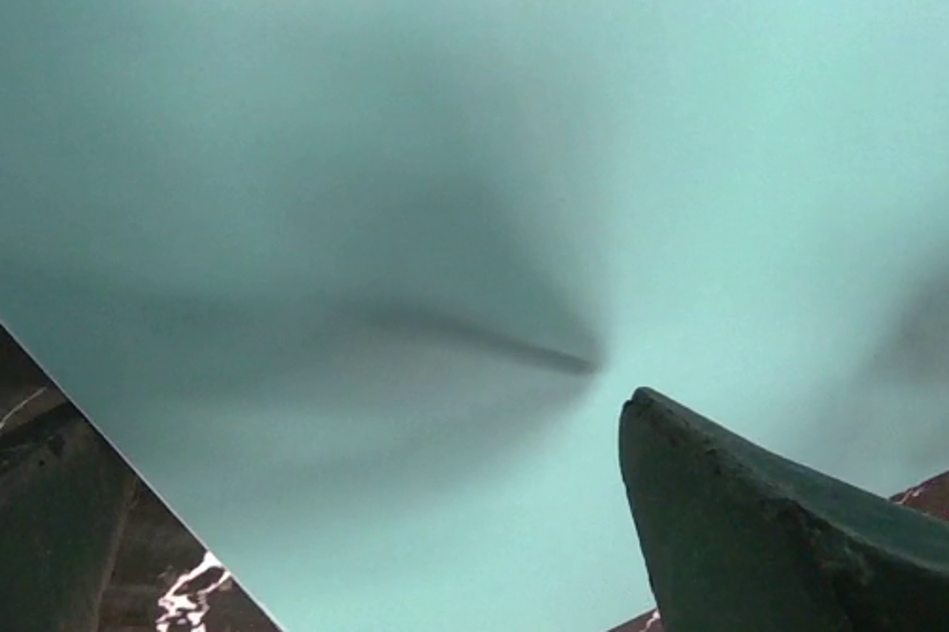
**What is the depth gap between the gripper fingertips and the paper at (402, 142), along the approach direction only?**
approx. 1.1 cm

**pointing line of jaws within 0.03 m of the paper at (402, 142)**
no

